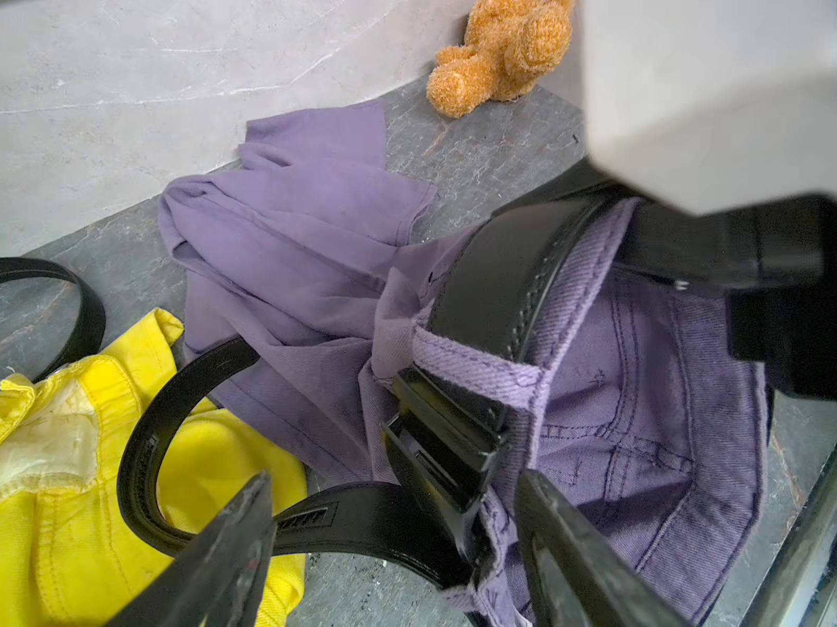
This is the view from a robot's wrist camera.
Tell me whether the purple trousers at <643, 414> is left or right of the end effector.
right
Find the depth of the purple trousers at <643, 414>. (in m)
0.176
